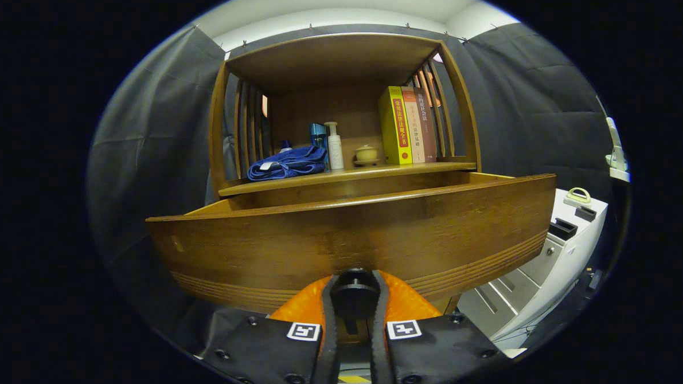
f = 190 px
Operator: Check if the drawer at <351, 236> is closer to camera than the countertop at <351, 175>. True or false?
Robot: True
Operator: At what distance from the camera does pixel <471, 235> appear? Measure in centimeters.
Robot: 14.3
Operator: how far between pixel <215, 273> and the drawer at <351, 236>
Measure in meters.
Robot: 0.164
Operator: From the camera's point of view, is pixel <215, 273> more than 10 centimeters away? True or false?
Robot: True
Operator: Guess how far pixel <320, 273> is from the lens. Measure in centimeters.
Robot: 14.9
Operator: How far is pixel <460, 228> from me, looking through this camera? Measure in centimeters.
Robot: 14.2
